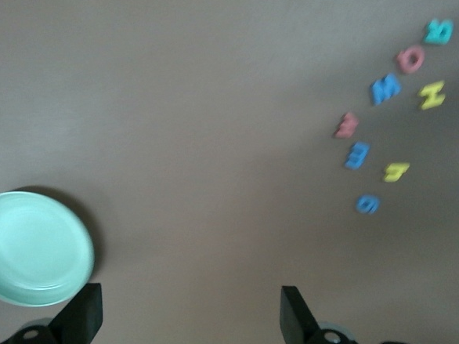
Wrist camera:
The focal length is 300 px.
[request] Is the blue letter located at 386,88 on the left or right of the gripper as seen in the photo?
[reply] Right
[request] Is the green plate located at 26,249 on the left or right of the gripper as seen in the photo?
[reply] Left
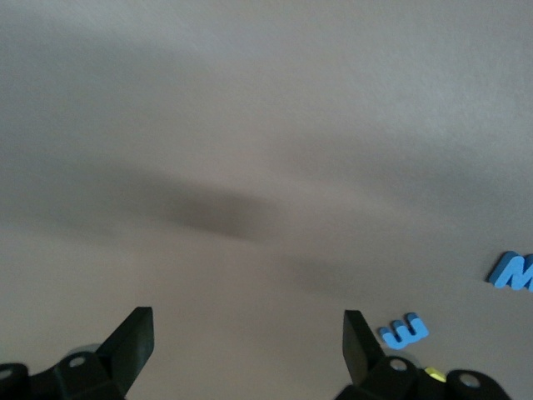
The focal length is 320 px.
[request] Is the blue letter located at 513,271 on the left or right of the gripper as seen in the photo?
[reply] Right
